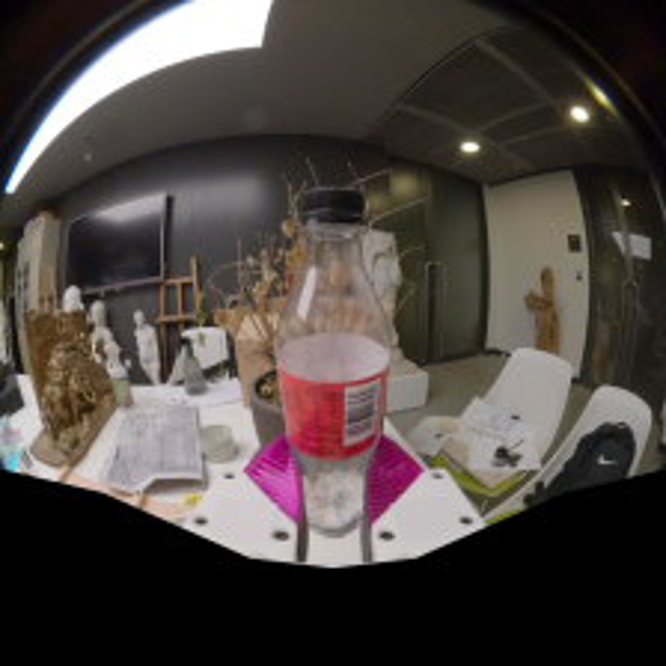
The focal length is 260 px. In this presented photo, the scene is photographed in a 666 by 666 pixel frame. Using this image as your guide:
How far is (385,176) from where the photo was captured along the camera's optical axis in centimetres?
250.1

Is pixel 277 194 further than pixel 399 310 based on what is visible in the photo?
No

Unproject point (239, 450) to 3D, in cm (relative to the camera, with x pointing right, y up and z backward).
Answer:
(-21.5, -26.8, -51.4)

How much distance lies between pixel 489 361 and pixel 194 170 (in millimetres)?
4270

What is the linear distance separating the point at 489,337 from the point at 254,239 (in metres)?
3.54

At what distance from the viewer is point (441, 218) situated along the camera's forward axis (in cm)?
290.1

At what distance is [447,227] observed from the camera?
2.95 m

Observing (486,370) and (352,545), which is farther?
(486,370)

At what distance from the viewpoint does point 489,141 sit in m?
1.80

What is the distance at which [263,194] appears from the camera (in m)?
2.14

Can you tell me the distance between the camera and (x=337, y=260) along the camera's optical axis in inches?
3.37

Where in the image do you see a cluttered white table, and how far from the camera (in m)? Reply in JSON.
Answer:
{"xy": [179, 492], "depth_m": 0.347}

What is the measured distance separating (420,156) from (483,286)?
2031 millimetres

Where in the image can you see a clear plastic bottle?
(334,343)

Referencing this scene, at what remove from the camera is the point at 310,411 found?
0.09 meters

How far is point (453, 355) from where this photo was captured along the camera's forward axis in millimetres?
3316

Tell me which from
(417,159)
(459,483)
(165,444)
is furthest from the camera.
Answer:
(417,159)

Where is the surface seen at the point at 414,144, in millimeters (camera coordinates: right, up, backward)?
(909, 2128, -2266)

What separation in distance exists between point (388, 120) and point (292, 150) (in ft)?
3.28

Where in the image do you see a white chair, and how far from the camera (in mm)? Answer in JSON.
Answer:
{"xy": [530, 402], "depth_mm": 851}
